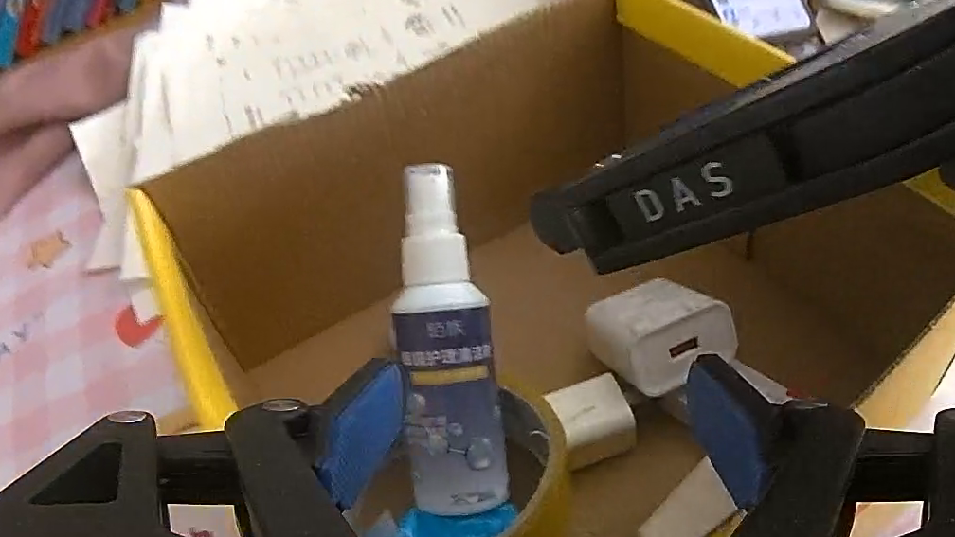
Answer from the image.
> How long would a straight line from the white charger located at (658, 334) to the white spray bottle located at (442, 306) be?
Close to 8.3 centimeters.
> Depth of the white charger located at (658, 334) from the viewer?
Its depth is about 25.7 centimeters.
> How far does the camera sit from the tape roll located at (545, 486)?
Looks like 21.5 centimeters.
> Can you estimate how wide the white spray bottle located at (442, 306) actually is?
Around 3.2 centimeters across.
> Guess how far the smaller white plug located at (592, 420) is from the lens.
Its depth is about 25.3 centimeters.
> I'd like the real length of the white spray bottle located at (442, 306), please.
I'd put the white spray bottle located at (442, 306) at 12.2 centimeters.
